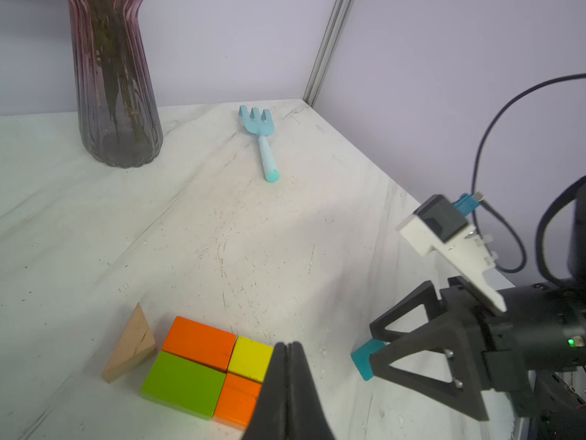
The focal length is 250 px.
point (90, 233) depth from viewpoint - 28.4 centimetres
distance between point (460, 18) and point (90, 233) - 71.7 centimetres
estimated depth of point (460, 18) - 48.8 centimetres
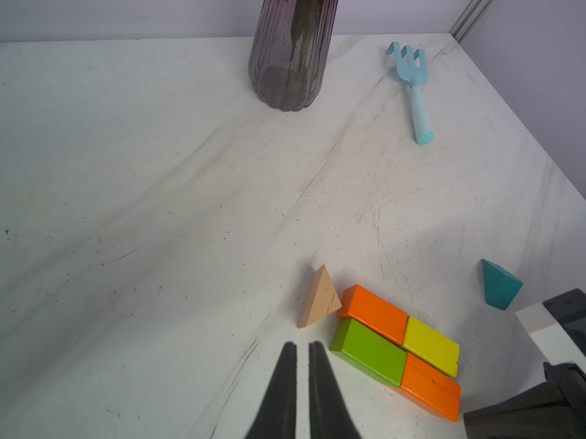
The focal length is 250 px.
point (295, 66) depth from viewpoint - 29.5 centimetres
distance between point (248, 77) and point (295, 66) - 9.1 centimetres
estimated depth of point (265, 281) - 25.2 centimetres
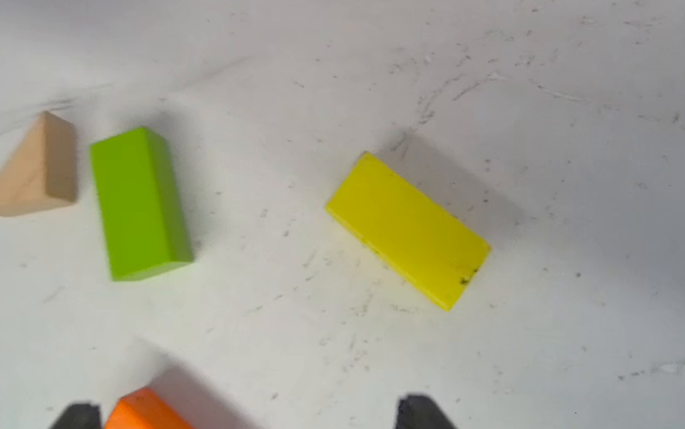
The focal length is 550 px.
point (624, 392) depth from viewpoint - 25.3 centimetres
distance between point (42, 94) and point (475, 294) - 24.0 centimetres
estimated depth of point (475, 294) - 25.8 centimetres
